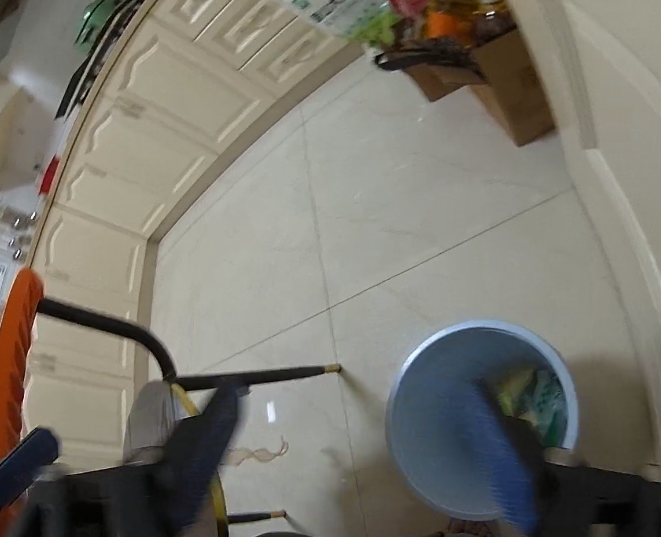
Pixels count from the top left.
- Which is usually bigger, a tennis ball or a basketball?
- A basketball is usually bigger than a tennis ball.
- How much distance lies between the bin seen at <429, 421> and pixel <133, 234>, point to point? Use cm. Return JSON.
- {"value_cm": 199.0}
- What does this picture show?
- It is a tilted view down at a shiny tiled kitchen floor, with a round bin holding some rubbish, part of a chair, a row of cabinets and a cardboard box of goods.
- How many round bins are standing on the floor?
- Just one
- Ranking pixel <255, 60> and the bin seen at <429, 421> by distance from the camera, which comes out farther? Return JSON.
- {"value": "pixel <255, 60>"}
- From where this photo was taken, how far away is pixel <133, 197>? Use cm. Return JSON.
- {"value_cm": 166.9}
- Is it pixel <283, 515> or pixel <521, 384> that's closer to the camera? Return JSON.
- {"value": "pixel <521, 384>"}
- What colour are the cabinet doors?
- The cabinet doors are cream.
